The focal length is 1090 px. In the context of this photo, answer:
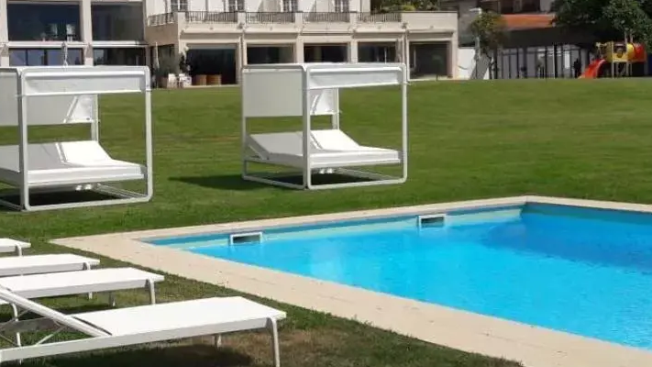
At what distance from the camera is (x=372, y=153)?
1732cm

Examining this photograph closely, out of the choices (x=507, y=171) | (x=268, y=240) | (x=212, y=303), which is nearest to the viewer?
(x=212, y=303)

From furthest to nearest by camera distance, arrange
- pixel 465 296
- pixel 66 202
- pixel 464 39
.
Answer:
pixel 464 39
pixel 66 202
pixel 465 296

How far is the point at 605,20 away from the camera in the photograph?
63.9m

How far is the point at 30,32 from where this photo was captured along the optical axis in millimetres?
48549

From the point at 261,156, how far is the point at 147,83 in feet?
11.4

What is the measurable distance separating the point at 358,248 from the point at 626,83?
32945 mm

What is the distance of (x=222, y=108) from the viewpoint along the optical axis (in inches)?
1231

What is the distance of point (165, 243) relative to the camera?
1254 cm

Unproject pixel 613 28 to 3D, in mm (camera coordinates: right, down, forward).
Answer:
(16425, -8893, 63744)

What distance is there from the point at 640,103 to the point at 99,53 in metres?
24.6

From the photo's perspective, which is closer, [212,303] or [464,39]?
[212,303]

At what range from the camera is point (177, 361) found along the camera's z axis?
689 cm

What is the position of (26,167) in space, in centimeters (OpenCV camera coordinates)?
(-401, -21, 1435)

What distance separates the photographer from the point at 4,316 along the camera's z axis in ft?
26.0

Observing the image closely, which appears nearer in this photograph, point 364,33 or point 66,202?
point 66,202

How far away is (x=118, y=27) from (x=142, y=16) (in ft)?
4.12

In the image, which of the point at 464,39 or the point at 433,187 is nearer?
the point at 433,187

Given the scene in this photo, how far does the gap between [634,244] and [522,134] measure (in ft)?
46.4

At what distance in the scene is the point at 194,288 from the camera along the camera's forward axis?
9.06 meters

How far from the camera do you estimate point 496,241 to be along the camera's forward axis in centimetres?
1382

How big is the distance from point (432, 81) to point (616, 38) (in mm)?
23156

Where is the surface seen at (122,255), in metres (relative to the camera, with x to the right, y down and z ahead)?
(-2.04, 0.72, 10.84)
